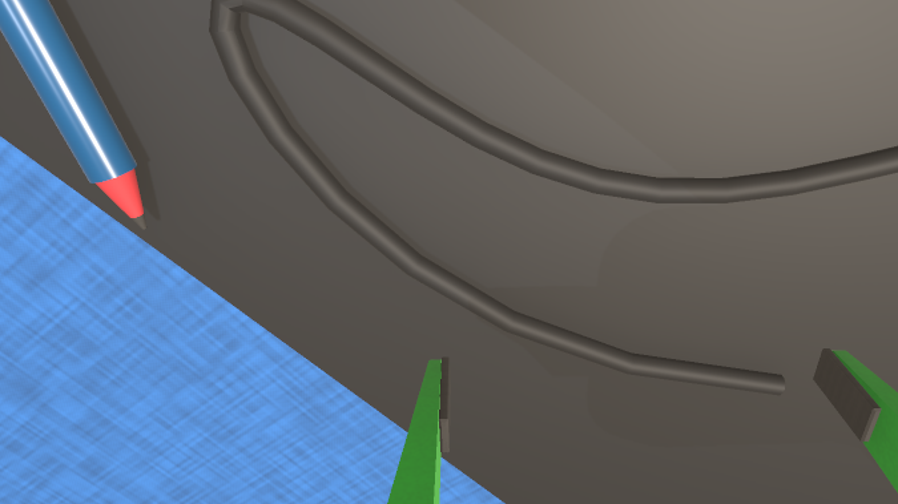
the spot at (427, 152) left/right from fingers (inches; count right as positive): -1.7
the spot at (427, 152) approach depth from fingertips (inches): 1.2
gripper line-up move for the spot at (786, 117) (inches; positive means right and down): (+1.4, -1.8)
